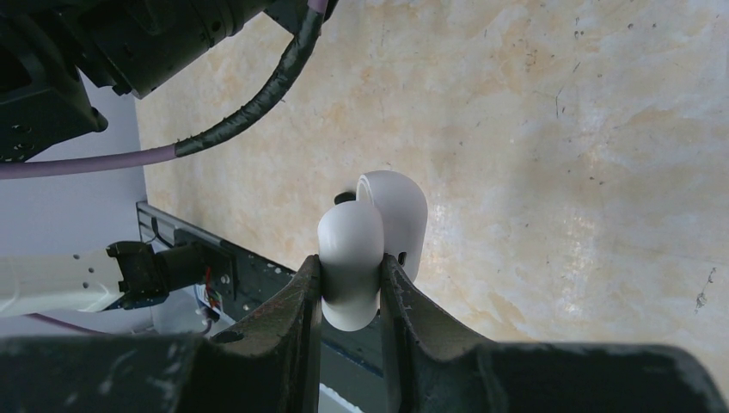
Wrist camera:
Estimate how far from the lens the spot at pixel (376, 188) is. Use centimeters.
13.8
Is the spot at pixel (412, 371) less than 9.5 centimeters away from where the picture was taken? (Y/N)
Y
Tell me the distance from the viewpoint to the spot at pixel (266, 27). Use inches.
15.4
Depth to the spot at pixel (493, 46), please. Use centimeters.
23.8
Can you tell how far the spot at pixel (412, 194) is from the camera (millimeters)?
145
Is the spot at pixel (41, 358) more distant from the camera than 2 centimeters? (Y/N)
Y
